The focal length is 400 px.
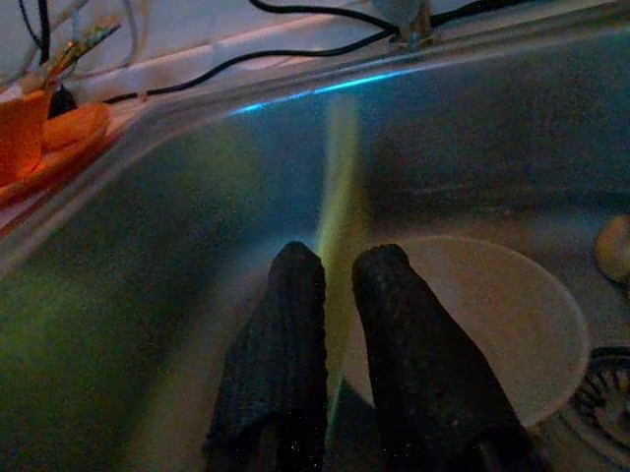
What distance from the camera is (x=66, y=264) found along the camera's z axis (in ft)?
0.804

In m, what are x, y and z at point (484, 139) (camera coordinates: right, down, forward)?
(0.136, -0.075, 0.313)

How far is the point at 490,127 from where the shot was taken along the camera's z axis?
306 mm

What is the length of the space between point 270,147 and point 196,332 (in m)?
0.171

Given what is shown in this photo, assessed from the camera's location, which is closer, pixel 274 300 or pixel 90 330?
pixel 274 300

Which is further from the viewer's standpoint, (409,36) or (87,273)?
(409,36)

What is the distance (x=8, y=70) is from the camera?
437 millimetres

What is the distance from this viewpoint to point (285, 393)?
5.7 cm

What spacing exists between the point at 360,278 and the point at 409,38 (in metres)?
0.291

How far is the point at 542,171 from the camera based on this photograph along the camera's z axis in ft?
1.044

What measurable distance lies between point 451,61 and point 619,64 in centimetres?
10.7

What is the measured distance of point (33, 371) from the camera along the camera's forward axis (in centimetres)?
21.4

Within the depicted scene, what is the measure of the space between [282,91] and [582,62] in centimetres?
22.1

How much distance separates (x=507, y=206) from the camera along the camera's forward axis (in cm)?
34.4

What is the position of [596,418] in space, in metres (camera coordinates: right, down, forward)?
(0.176, 0.116, 0.245)

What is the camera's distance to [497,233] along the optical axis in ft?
1.145

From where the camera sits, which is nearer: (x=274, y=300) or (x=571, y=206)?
(x=274, y=300)

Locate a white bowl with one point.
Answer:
[491,314]
